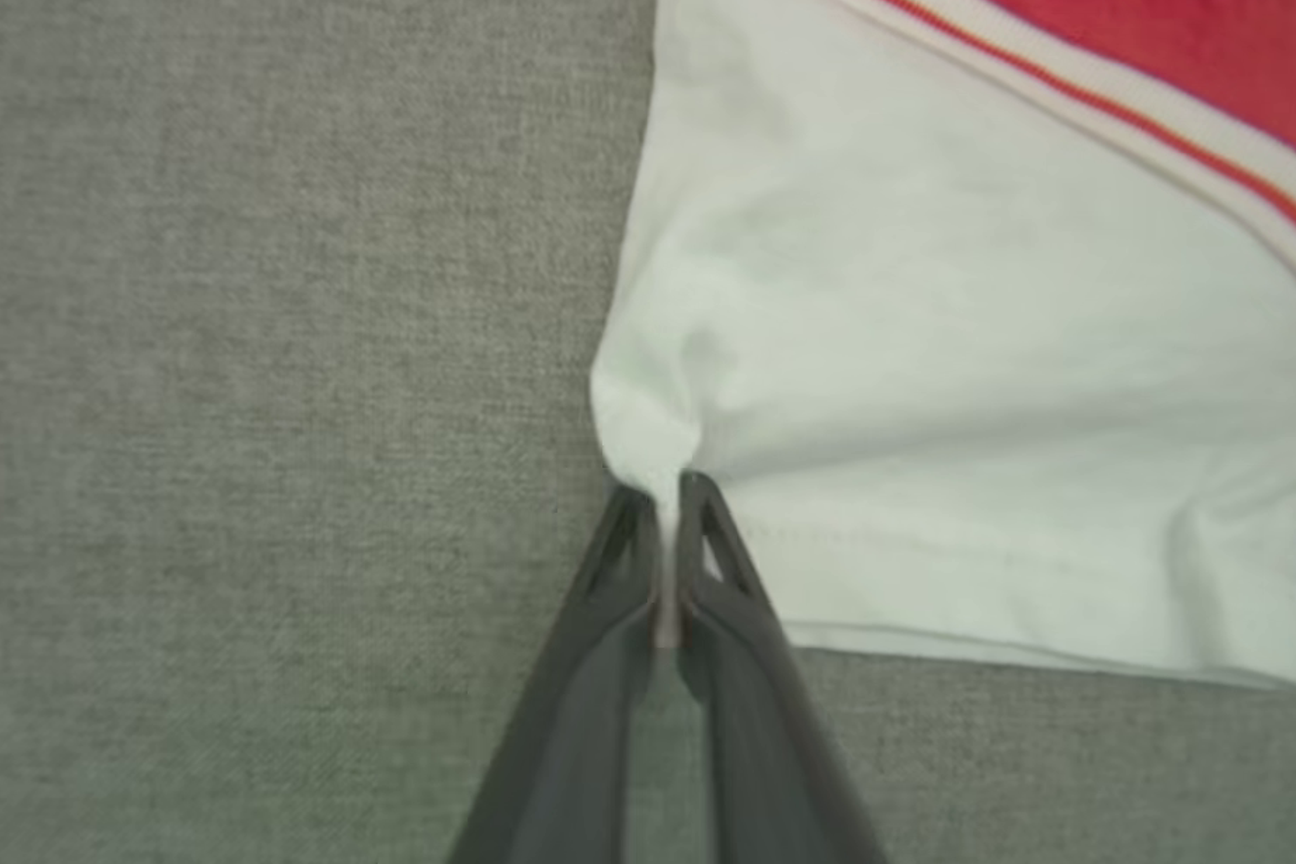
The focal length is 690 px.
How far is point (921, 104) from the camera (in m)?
0.11
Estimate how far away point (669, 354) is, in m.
0.10
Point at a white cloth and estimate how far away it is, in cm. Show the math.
Pixel: (1018, 399)
Edge pixels: (952, 658), (1046, 114)
Size in the image = sqrt((1046 - 952)**2 + (658 - 114)**2) = 552 px
True size ~ 9.0 cm
Depth = focal length * true size / size in the image = 690 * 9.0 / 552 = 11.2 cm
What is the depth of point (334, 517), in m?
0.10
